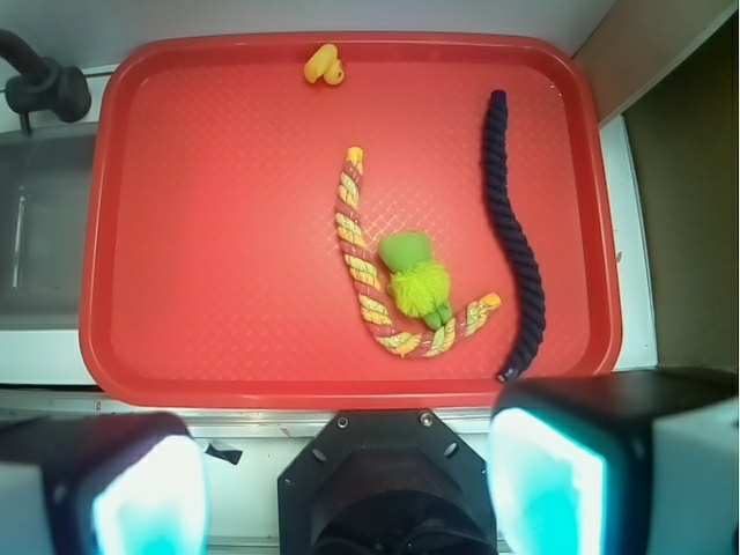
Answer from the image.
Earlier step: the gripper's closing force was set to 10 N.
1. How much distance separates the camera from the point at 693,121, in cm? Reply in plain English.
About 25 centimetres.
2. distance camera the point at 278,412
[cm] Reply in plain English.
Depth: 28 centimetres.
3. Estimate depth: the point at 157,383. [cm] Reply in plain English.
It's about 28 centimetres away.
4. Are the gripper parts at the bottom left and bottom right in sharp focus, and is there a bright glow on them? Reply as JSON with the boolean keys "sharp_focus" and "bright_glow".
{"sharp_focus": false, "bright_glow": true}
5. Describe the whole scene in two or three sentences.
A tray seen from above holds two twisted ropes, one dark and one multicoloured, along with a small green toy with a fluffy middle and a small yellow object near the far edge. The multicoloured rope curves around the green toy, while the dark rope lies along the right side. A grey basin with a dark tap is on the left, and parts of the gripper show at the bottom.
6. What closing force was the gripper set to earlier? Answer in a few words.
10 N
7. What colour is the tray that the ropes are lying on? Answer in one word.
Red
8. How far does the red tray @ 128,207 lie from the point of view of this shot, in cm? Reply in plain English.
Maybe 30 centimetres.
